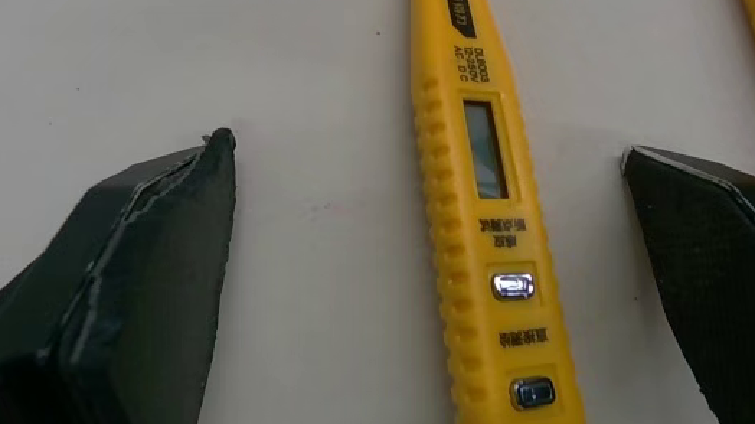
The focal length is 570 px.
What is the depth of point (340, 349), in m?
0.086
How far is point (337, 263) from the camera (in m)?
0.091
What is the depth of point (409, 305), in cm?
8.8
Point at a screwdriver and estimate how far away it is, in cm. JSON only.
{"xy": [510, 364], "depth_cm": 7.8}
